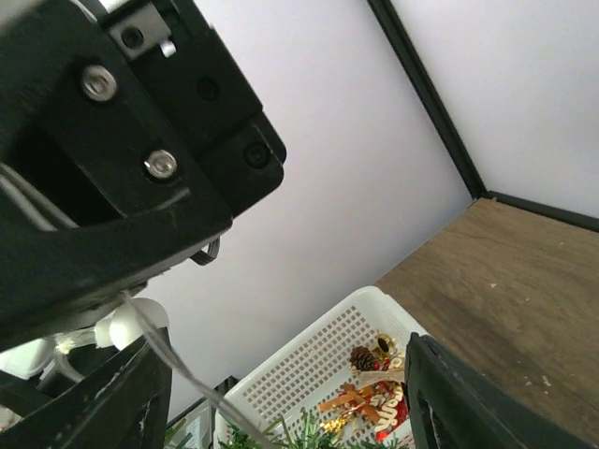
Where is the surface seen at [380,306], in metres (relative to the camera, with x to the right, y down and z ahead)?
(0.137, 0.136, 0.605)

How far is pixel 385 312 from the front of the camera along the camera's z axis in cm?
59.9

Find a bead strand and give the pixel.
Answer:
(178, 359)

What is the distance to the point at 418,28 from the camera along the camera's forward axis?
2.181 ft

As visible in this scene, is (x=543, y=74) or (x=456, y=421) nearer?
(x=456, y=421)

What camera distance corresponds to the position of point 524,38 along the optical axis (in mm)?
492

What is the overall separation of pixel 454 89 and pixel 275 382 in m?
0.64

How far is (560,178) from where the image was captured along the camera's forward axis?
615 millimetres

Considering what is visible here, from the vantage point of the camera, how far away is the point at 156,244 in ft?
0.24

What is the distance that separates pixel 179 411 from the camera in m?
0.87

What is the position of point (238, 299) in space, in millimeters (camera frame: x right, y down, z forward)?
(-134, 169, 819)

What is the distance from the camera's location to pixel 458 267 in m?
0.69

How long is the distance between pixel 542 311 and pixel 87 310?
609 millimetres

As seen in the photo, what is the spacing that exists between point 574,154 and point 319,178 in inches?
17.40

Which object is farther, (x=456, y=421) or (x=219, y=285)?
(x=219, y=285)

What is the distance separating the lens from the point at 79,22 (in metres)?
0.08

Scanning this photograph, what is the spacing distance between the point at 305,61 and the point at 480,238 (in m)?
0.49

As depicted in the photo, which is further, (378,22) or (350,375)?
(378,22)
